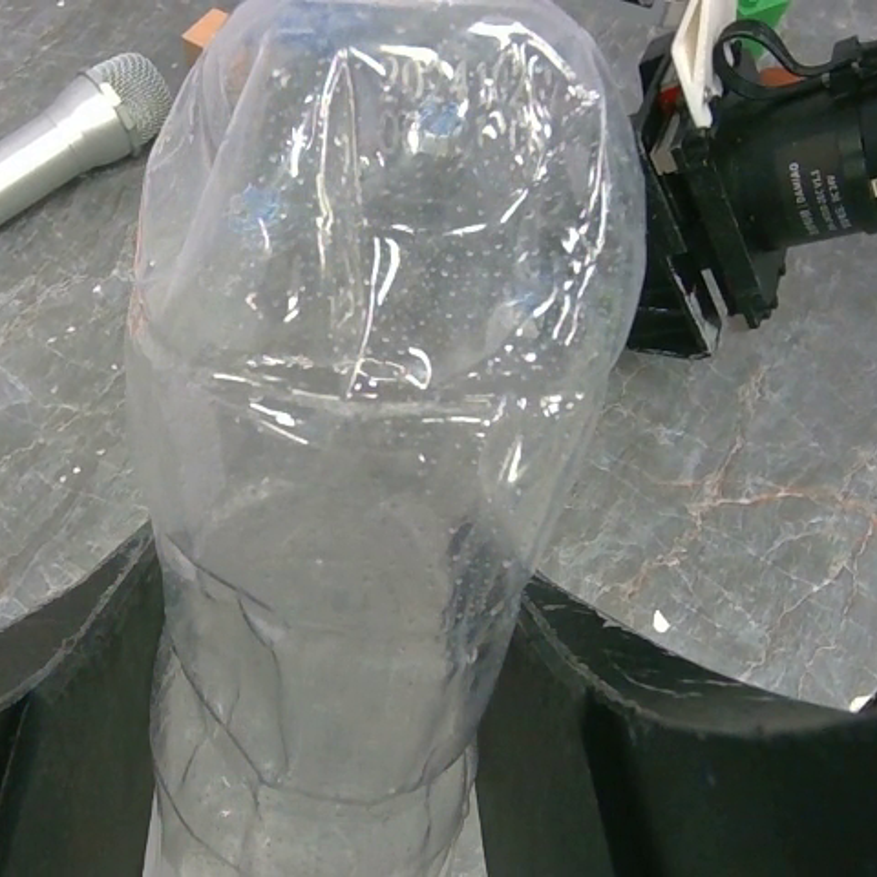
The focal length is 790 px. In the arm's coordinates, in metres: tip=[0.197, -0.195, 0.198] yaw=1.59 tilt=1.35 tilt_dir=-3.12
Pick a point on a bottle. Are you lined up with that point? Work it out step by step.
Bottle: pixel (390, 256)
Spot straight below the gripper: (320, 539)
Gap right in the picture ≈ 0.011 m
Gap up in the picture ≈ 0.017 m
Picture right, in the arm's axes = (cos(yaw), sin(yaw)) = (cos(1.59), sin(1.59)) = (-0.019, 1.000)
Picture up, in the arm's axes = (-sin(yaw), cos(yaw)) = (-1.000, -0.019)
Move = gap right · picture right + gap up · picture up = 0.011 · (-0.019, 1.000) + 0.017 · (-1.000, -0.019) = (-0.017, 0.011) m
Target = tip + move = (0.197, -0.195) + (-0.017, 0.011) = (0.180, -0.184) m
Length of the move = √((-0.017)² + 0.011²) = 0.02025 m
Lined up (within 0.02 m)? 0.02025 ≥ 0.02, so no
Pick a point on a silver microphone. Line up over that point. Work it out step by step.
Silver microphone: pixel (105, 117)
Spot straight below the gripper: (320, 539)
Gap right in the picture ≈ -0.116 m
Gap up in the picture ≈ 0.281 m
Picture right, in the arm's axes = (cos(yaw), sin(yaw)) = (cos(1.59), sin(1.59)) = (-0.019, 1.000)
Picture up, in the arm's axes = (-sin(yaw), cos(yaw)) = (-1.000, -0.019)
Move = gap right · picture right + gap up · picture up = -0.116 · (-0.019, 1.000) + 0.281 · (-1.000, -0.019) = (-0.279, -0.121) m
Target = tip + move = (0.197, -0.195) + (-0.279, -0.121) = (-0.082, -0.316) m
Length of the move = √((-0.279)² + (-0.121)²) = 0.304 m
Lined up to begin with (within 0.02 m)? 0.304 ≥ 0.02, so no
